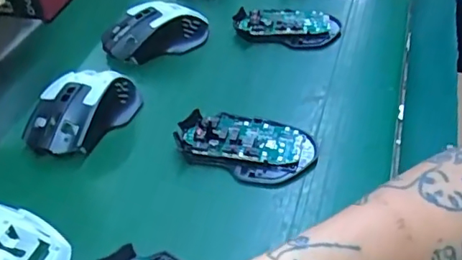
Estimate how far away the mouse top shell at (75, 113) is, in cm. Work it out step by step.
Endpoints: (31, 149), (126, 76)
Real span: about 10.5 cm
Span in pixels = sqrt((126 - 31)^2 + (149 - 76)^2) = 120 px
Focal length: about 540 px
Distance from the camera = focal length * real span / span in pixels = 540 * 10.5 / 120 = 47.2 cm
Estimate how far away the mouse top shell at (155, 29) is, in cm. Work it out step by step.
Endpoints: (101, 45), (207, 19)
Real span: about 11.3 cm
Span in pixels = sqrt((207 - 101)^2 + (45 - 19)^2) = 109 px
Distance from the camera = focal length * real span / span in pixels = 540 * 11.3 / 109 = 56.0 cm
